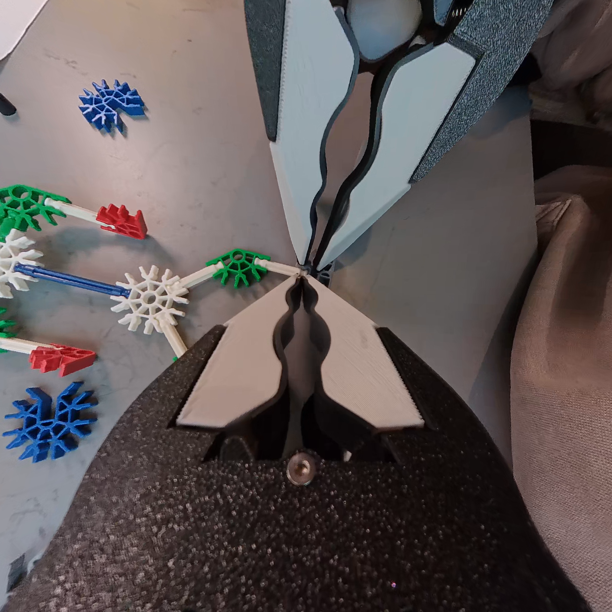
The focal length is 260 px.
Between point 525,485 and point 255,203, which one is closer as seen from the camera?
point 525,485

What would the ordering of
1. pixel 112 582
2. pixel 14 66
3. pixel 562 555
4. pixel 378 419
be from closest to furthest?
pixel 112 582
pixel 378 419
pixel 562 555
pixel 14 66

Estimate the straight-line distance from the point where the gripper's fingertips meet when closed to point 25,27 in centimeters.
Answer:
27.5

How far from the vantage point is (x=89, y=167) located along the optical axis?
0.165 metres

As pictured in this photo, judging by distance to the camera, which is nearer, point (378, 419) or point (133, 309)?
point (378, 419)

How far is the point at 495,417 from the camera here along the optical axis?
6.14 inches

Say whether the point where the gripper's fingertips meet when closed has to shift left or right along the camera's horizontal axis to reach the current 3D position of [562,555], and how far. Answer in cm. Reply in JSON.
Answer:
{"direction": "right", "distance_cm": 11.0}

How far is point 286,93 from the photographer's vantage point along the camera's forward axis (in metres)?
0.094

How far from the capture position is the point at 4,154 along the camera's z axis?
0.527 feet

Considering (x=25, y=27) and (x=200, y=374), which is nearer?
(x=200, y=374)

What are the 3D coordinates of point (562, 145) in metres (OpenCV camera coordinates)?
(0.250, -0.156, 0.250)

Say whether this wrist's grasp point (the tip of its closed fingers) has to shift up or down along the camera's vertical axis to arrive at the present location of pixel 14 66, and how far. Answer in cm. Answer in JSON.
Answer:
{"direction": "up", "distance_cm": 15.0}

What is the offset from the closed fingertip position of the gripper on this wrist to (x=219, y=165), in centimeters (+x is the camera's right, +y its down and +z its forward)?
(-5.9, -8.2, 2.3)

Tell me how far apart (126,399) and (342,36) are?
183 millimetres

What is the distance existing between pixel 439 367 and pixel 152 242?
19.4 cm

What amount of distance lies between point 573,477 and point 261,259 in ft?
0.587

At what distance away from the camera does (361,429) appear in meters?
0.065

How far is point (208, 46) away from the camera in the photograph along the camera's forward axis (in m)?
0.199

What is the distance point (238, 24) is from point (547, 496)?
36.6 centimetres

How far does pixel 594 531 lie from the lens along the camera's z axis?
10.0 cm

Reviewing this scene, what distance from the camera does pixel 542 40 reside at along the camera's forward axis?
0.183m

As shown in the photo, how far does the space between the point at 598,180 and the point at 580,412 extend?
231mm

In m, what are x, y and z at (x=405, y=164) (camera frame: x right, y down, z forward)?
(0.041, -0.058, 0.105)

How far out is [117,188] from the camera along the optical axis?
0.538 feet

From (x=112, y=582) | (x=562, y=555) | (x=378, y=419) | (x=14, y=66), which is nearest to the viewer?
(x=112, y=582)

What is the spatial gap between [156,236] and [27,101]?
0.432 feet

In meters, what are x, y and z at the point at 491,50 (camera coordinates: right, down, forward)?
(0.059, -0.082, 0.082)
